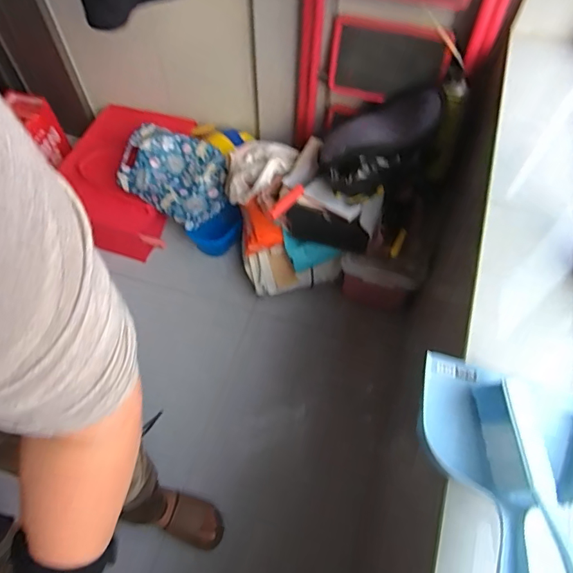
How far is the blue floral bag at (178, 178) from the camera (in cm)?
138.5
